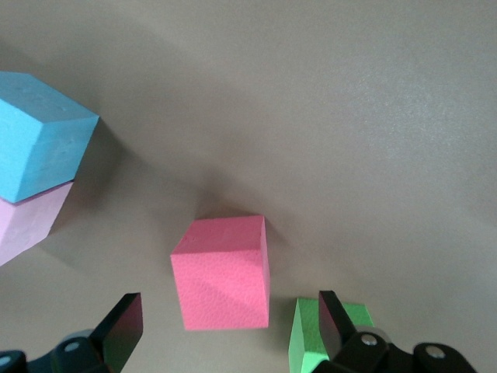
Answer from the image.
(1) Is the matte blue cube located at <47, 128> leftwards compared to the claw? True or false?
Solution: true
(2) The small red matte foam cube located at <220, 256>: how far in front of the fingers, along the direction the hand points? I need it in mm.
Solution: 23 mm
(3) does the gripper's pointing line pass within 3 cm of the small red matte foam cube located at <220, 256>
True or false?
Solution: true
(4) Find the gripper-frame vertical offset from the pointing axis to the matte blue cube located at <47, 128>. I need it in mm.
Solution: 93 mm up
